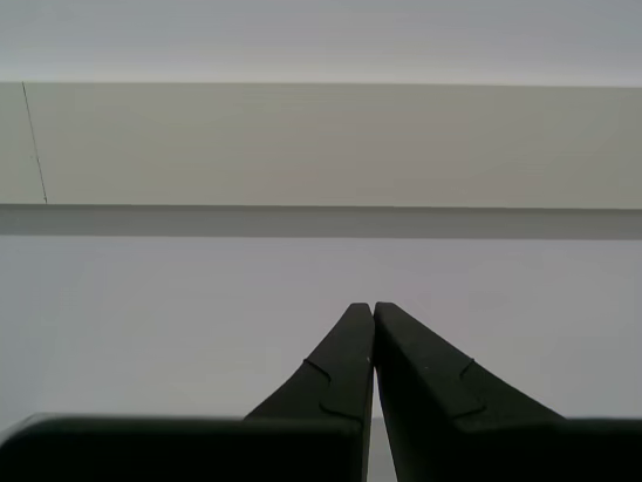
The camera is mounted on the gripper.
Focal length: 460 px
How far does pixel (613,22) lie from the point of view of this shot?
Maybe 0.353 metres.
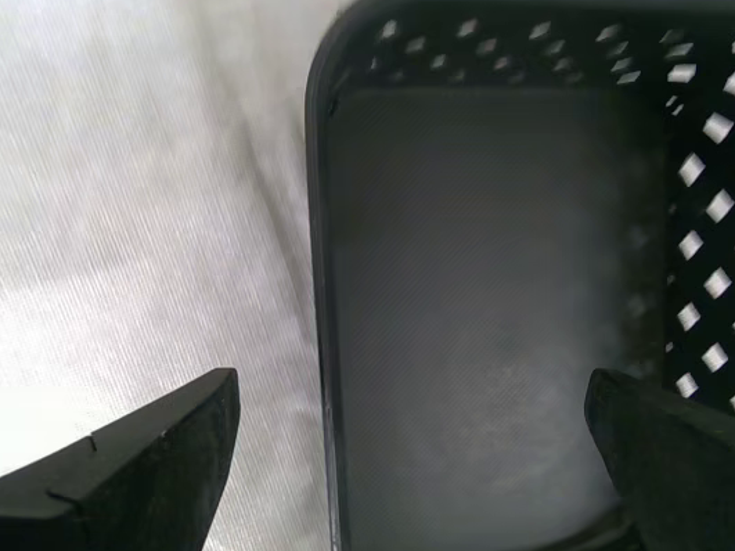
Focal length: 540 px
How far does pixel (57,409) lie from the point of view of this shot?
Maybe 0.152 metres.
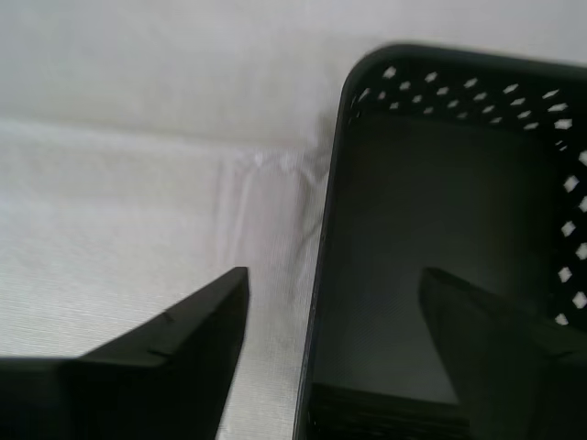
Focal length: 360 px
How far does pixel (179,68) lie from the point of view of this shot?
Maybe 0.211 metres.
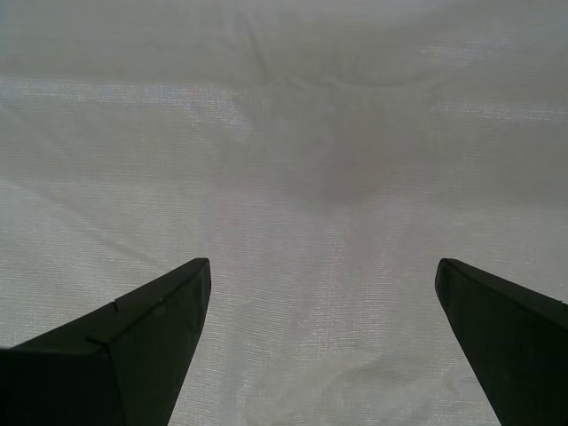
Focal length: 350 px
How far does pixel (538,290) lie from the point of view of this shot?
Maybe 0.196 metres.
